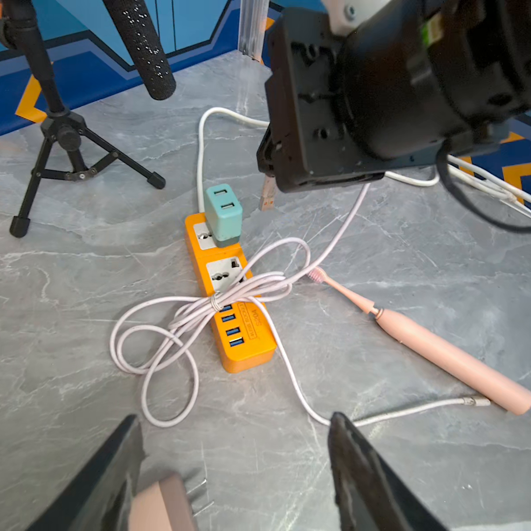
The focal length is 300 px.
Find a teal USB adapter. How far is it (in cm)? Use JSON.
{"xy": [224, 213], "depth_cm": 27.2}
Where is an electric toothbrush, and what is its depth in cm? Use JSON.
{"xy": [419, 340], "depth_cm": 28.7}
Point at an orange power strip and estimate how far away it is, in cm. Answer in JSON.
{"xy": [242, 354], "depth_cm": 25.0}
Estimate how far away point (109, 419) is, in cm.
24.1
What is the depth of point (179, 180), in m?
0.402
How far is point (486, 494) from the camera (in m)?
0.239
